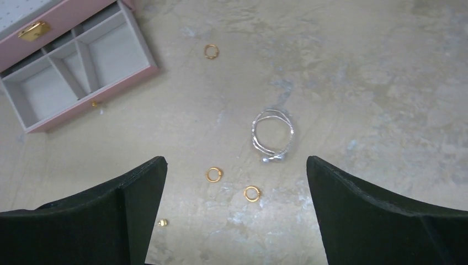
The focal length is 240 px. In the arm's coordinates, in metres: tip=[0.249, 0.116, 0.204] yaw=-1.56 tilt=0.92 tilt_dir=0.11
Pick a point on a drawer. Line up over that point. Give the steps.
Drawer: at (98, 59)
Where the gripper would land: (254, 149)
Gap right in the picture: about -0.235 m
Gap up in the picture: about 0.136 m
Picture right, in the arm's axes = (cos(yaw), sin(yaw)) = (cos(-1.56), sin(-1.56)) = (0.011, -1.000)
Picture up, in the arm's axes = (-sin(yaw), cos(yaw)) = (1.000, 0.011)
Move = gap right * picture right + gap up * picture up = -0.235 * (0.011, -1.000) + 0.136 * (1.000, 0.011) = (0.133, 0.236) m
New position = tip + move = (0.249, 0.116) + (0.133, 0.236) = (0.382, 0.352) m
Length of the move = sqrt(0.133^2 + 0.236^2) = 0.271 m
Lined up before the move (within 0.02 m)? 0.271 >= 0.02, so no
